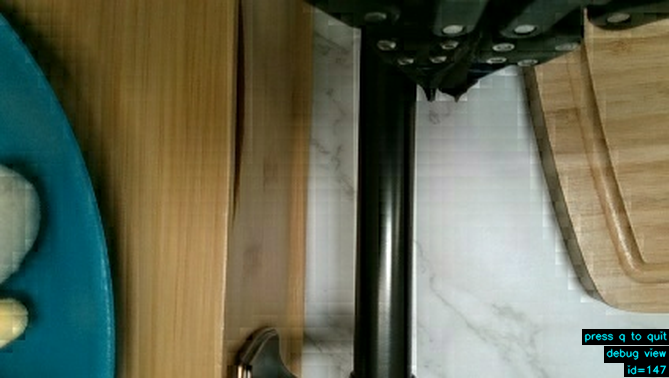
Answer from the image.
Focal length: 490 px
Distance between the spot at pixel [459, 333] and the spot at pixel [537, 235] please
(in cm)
6.6 centimetres
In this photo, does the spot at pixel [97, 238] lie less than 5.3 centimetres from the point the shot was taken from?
no
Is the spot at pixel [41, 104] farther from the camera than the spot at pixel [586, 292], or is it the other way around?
the spot at pixel [586, 292]
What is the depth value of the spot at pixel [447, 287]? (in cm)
26.2 centimetres
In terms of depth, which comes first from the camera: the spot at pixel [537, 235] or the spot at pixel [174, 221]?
the spot at pixel [174, 221]
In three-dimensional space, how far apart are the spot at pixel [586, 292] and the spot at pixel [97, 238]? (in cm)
23.1 centimetres
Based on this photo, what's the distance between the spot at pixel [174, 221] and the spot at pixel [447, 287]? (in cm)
16.4 centimetres
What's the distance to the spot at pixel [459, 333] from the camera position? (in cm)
26.1 centimetres
